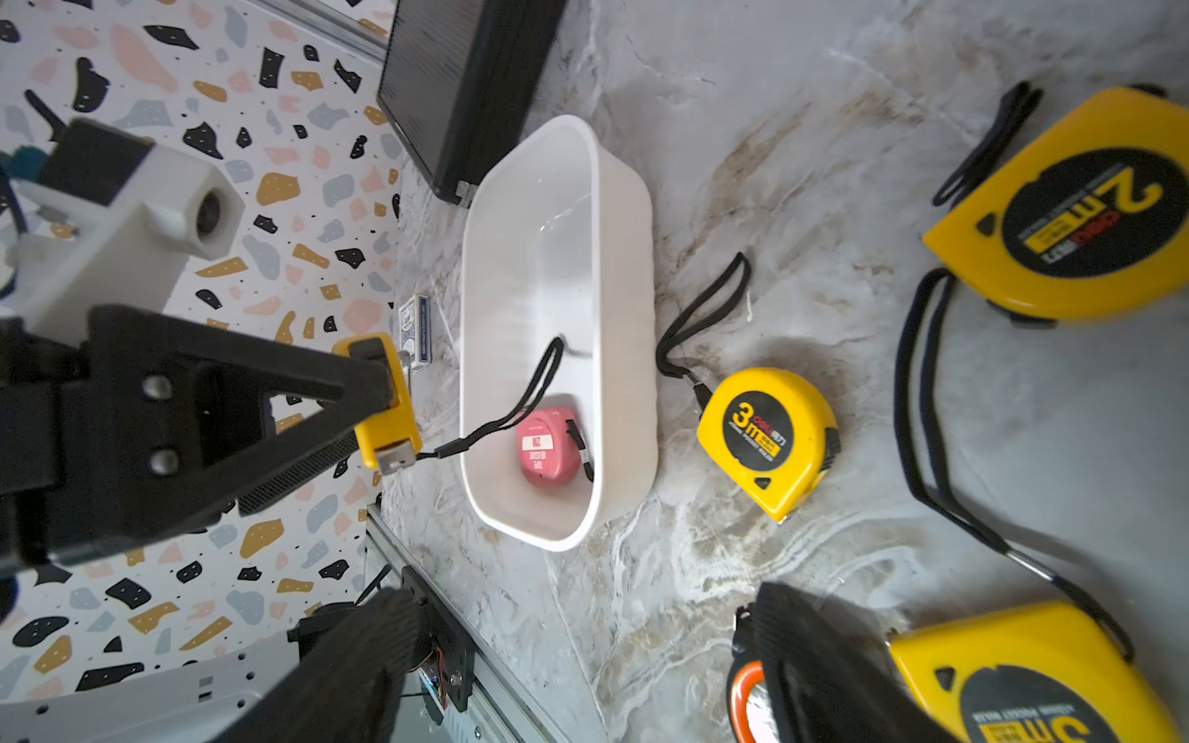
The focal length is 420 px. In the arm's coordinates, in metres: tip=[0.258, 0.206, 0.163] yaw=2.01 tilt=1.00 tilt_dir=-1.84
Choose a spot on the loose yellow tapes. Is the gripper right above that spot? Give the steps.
Loose yellow tapes: at (766, 437)
Where the gripper would land: (834, 516)
Gap right in the picture ≈ -0.016 m
Gap up in the picture ≈ 0.033 m
Picture right, in the arm's axes = (cos(yaw), sin(yaw)) = (cos(2.01), sin(2.01)) = (-0.425, 0.905)
Picture up, in the arm's axes = (-sin(yaw), cos(yaw)) = (-0.905, -0.425)
Move = gap right × picture right + gap up × picture up = -0.016 × (-0.425, 0.905) + 0.033 × (-0.905, -0.425) = (-0.023, -0.029) m
New position = tip + move = (0.258, 0.206) + (-0.023, -0.029) = (0.235, 0.177) m
Length of the move = √((-0.023)² + (-0.029)²) = 0.037 m
Lined up (within 0.02 m)? 0.037 ≥ 0.02, so no
